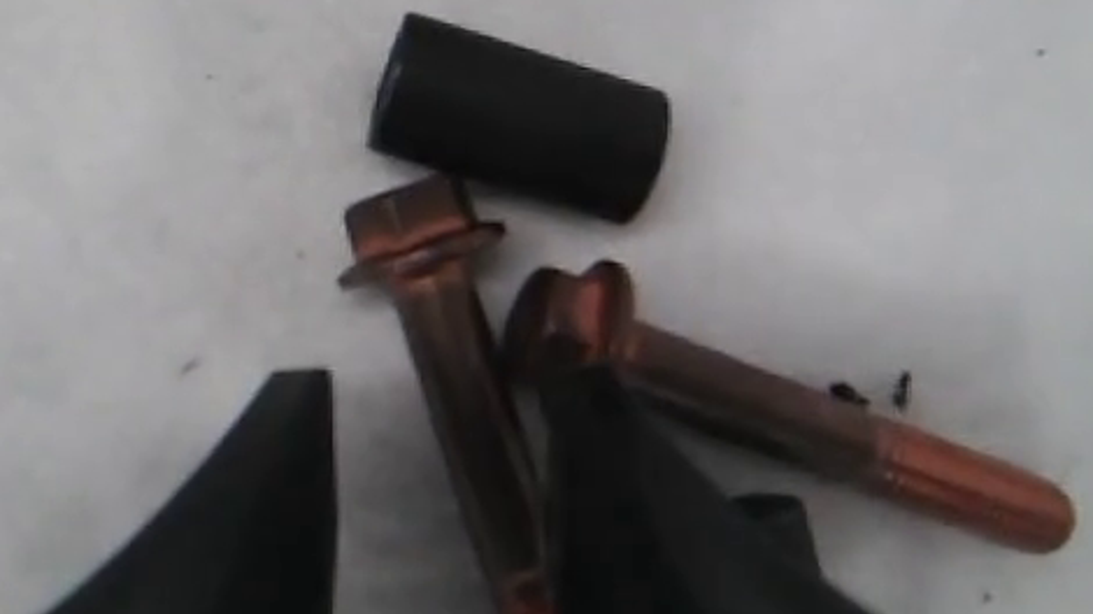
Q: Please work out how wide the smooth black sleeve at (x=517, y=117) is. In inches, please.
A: 0.7 in
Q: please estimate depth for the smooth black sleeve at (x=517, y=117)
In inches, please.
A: 5.4 in
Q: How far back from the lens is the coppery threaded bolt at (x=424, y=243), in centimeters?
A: 13.5 cm
